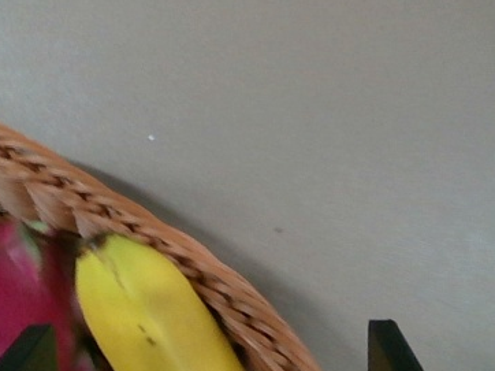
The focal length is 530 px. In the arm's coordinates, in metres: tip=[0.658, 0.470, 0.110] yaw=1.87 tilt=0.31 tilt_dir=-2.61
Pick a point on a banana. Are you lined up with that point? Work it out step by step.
Banana: pixel (170, 353)
Going straight down, the gripper lands at: (228, 314)
Error right in the image ≈ -0.020 m
Error up in the image ≈ -0.011 m
Image right, in the arm's axes = (cos(yaw), sin(yaw)) = (cos(1.87), sin(1.87)) = (-0.295, 0.956)
Image up, in the arm's axes = (-sin(yaw), cos(yaw)) = (-0.956, -0.295)
Move = error right × image right + error up × image up = -0.020 × (-0.295, 0.956) + (-0.011) × (-0.956, -0.295) = (0.016, -0.016) m
New position = tip + move = (0.658, 0.470) + (0.016, -0.016) = (0.674, 0.454) m
Distance to move = √(0.016² + (-0.016)²) = 0.023 m
Lined up (within 0.02 m)? 0.023 ≥ 0.02, so no
